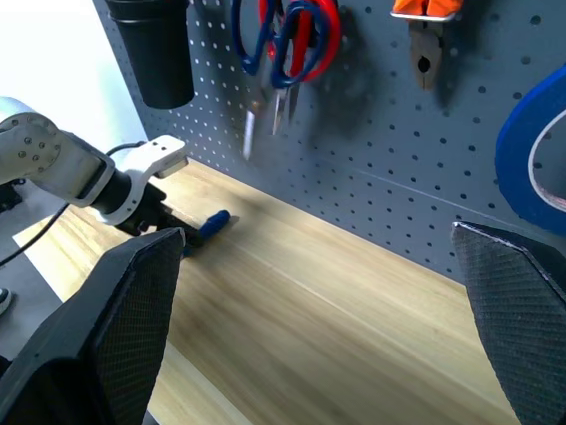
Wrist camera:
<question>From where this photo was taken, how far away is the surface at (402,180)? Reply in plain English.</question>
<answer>The camera is 15.9 inches from the surface at (402,180).</answer>
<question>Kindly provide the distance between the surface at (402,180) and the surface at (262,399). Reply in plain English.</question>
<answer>That's roughly 9.9 inches.</answer>
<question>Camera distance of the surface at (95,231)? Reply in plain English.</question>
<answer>It's 22.6 inches away.</answer>
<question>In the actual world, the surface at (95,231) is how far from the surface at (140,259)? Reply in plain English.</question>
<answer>21.9 inches</answer>
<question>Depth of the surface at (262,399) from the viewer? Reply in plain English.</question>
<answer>Somewhere near 13.6 inches.</answer>
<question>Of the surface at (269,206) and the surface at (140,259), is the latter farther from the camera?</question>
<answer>No</answer>
